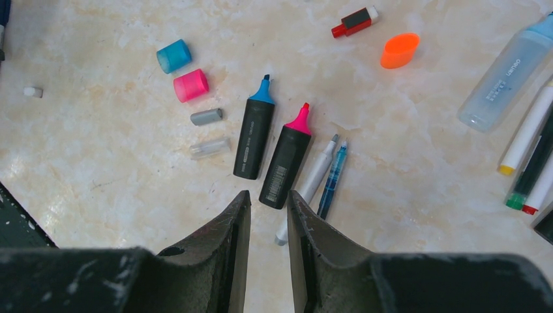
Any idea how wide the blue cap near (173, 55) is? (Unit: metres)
I'd estimate 0.033 m.
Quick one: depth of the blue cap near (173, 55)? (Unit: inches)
Roughly 11.4 in.
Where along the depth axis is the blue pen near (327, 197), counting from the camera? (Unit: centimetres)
About 24.8 cm.
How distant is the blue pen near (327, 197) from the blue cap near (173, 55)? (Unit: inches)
They're about 8.3 in apart.
